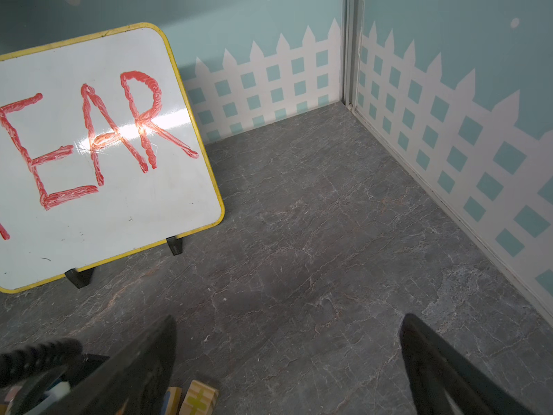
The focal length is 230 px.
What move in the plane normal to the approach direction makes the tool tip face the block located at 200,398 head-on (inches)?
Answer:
3.8in left / 7.9in down
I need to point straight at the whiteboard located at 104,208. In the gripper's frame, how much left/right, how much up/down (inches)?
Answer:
11.0in left / 3.0in down
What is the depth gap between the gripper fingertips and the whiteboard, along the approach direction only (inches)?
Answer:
around 9.5in
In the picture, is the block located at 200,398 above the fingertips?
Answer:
no
